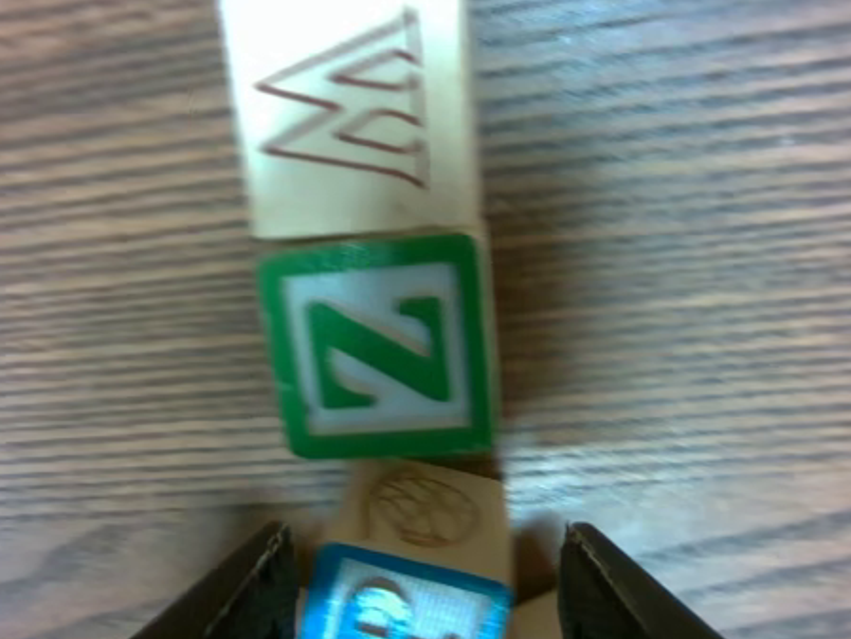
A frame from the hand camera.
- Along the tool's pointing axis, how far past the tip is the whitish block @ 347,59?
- 0.8 centimeters
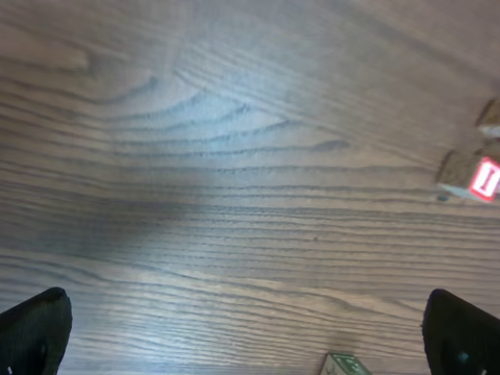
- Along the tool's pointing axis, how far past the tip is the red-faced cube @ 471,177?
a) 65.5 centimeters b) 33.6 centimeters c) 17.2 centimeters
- c)
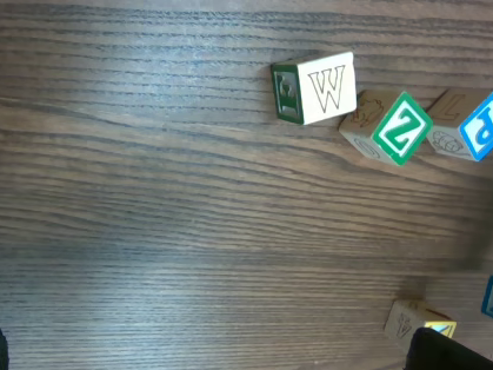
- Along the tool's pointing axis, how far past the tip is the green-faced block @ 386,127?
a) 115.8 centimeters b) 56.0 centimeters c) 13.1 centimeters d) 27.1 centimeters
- c)
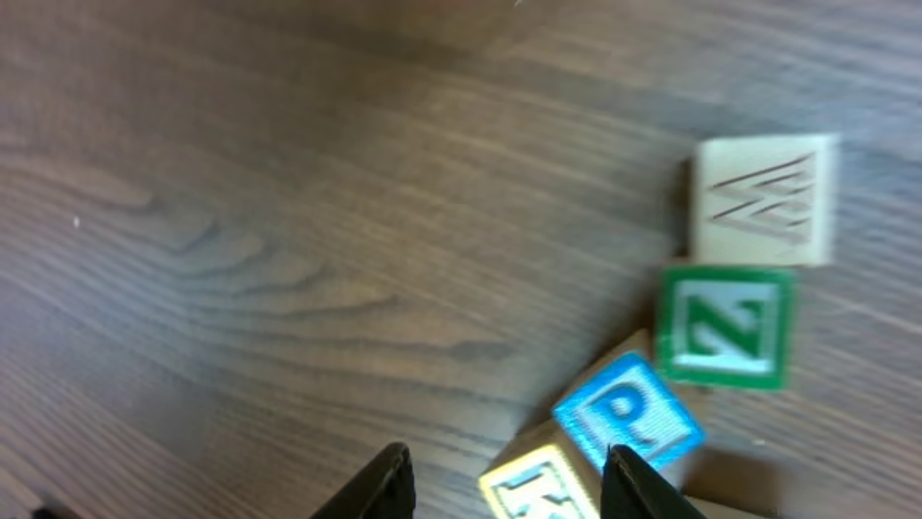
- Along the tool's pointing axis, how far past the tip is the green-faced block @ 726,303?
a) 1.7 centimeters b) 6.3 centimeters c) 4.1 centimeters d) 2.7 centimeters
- c)
